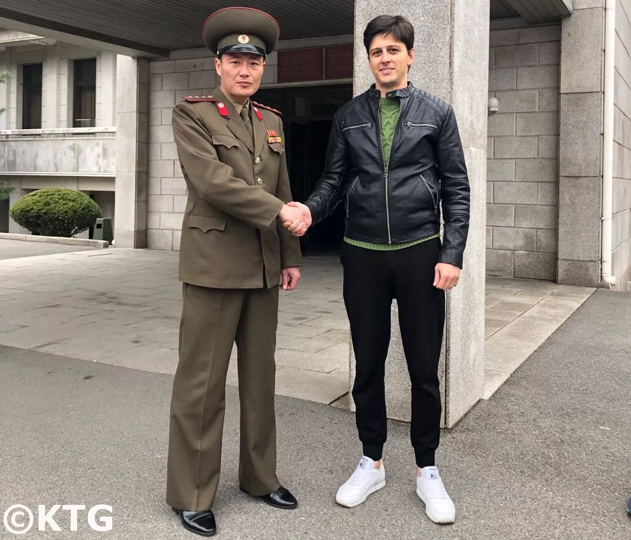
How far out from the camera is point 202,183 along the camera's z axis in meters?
2.63

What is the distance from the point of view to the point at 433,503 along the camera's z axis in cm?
293

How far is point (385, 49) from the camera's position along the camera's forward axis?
2.84 m

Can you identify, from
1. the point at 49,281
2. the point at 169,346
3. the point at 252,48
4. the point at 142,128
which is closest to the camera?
the point at 252,48

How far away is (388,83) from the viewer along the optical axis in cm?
292

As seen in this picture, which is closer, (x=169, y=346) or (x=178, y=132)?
(x=178, y=132)

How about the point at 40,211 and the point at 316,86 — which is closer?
the point at 316,86

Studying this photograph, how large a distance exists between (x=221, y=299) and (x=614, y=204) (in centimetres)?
938

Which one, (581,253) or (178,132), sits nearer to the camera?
(178,132)

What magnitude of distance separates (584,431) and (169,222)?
11802 mm

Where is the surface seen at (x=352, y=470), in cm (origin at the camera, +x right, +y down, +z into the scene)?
(18, 97, 342)

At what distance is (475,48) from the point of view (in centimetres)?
423

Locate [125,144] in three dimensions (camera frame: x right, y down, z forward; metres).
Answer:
(-4.01, -2.66, 14.86)

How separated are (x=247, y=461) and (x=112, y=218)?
75.6 feet

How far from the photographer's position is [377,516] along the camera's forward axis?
2.93m

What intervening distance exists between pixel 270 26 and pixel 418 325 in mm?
1357

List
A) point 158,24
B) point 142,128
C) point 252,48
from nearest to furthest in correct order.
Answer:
point 252,48, point 158,24, point 142,128

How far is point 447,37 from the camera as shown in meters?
3.87

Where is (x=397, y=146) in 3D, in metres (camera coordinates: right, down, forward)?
(0.34, -0.51, 2.90)

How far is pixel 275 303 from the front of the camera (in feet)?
10.0

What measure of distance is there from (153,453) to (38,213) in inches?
600

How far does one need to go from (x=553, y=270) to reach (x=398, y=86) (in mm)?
8691

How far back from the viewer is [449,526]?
2861 millimetres
